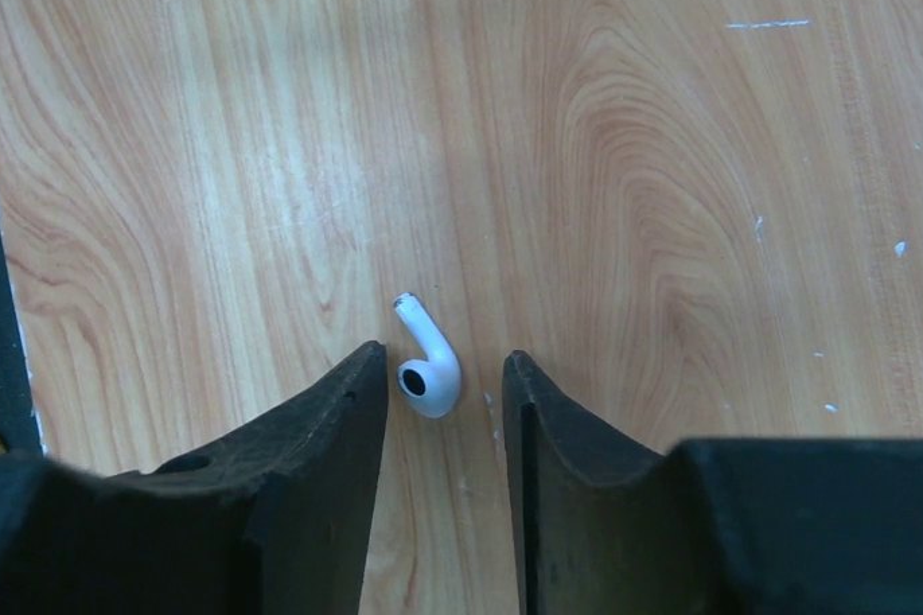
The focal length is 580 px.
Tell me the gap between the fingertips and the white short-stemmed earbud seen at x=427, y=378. That's about 7 mm.
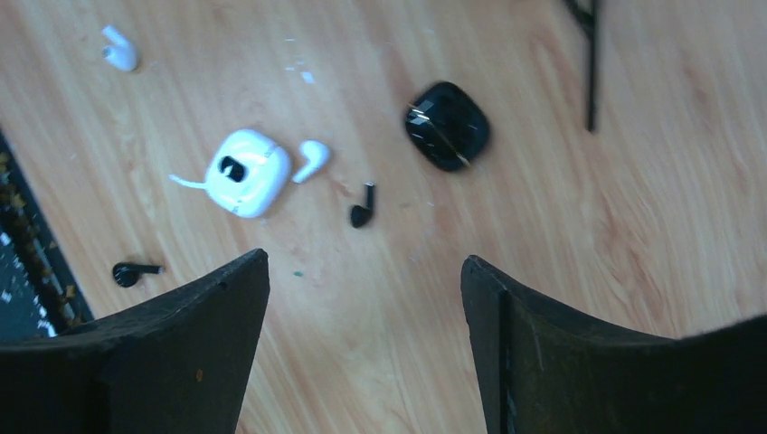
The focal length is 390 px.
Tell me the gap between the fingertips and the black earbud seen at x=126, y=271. That's about 206 mm.
